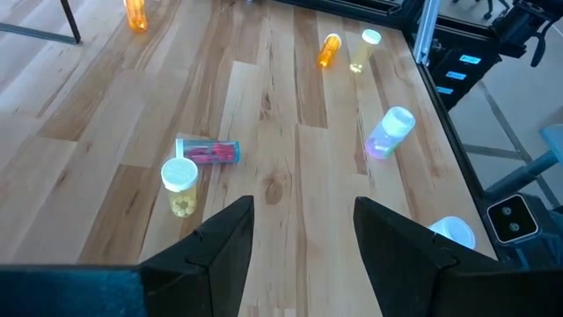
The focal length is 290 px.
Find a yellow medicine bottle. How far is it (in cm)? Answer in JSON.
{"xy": [179, 172], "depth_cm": 21.8}
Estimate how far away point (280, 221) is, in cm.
28.1
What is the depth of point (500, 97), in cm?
220.1
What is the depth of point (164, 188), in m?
0.274
